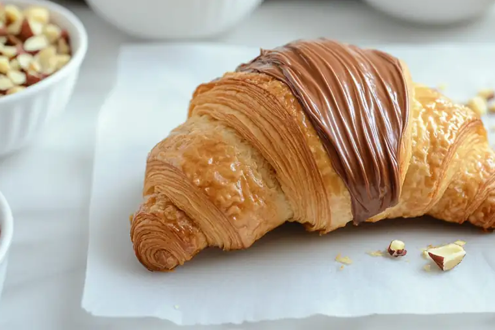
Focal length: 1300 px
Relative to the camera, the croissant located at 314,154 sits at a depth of 19.4 inches.
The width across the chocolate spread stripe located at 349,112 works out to 1.6 inches.
